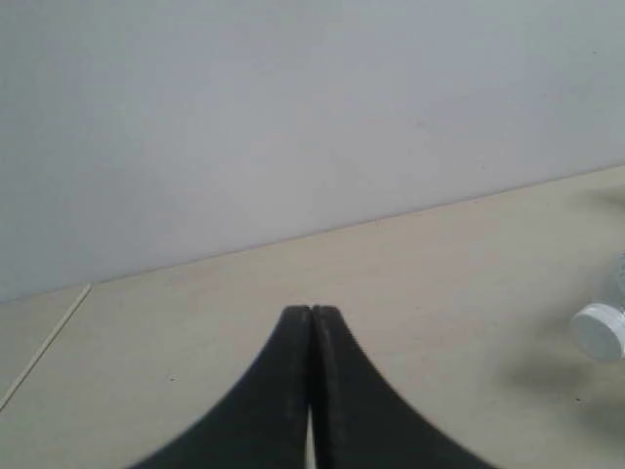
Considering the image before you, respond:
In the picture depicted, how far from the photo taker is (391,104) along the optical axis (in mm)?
616

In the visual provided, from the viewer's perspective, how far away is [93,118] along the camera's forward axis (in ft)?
1.98

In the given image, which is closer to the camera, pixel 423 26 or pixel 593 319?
pixel 593 319

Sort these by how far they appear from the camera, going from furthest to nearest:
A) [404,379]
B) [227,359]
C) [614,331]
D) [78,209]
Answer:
[78,209], [227,359], [404,379], [614,331]

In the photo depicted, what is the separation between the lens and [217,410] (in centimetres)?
7.2

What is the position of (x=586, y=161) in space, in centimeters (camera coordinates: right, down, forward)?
(37.8, -7.0, 66.6)

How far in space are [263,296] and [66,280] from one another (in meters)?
0.34

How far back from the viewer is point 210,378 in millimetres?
459

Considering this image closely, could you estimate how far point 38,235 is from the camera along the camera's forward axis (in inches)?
26.65

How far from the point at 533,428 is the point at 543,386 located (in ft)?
0.13

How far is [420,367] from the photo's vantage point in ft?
1.33

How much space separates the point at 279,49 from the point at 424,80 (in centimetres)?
18.4

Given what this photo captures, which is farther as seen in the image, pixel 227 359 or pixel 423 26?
pixel 423 26

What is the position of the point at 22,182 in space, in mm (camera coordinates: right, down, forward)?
(-377, -40, 636)

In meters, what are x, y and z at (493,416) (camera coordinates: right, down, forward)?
(0.130, 0.145, 0.346)

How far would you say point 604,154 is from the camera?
0.66 meters

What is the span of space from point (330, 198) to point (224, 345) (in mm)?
262

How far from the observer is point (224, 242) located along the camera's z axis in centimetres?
69.9

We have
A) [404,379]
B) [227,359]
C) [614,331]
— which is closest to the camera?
[614,331]

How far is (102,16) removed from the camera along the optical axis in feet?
1.80

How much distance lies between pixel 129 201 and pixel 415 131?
15.64 inches

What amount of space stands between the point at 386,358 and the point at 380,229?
0.26m

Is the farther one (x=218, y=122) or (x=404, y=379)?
(x=218, y=122)
